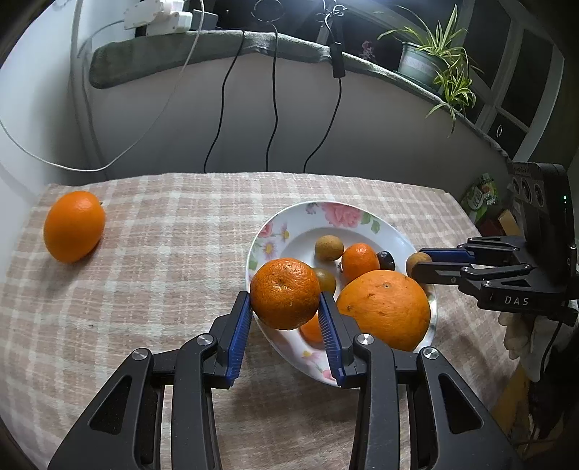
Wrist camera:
Find the true width of the round orange at (x=284, y=289).
Approximately 1.4 inches.
Could you check which is nearer to the camera, the flowered plate or the round orange at (x=284, y=289)?
The round orange.
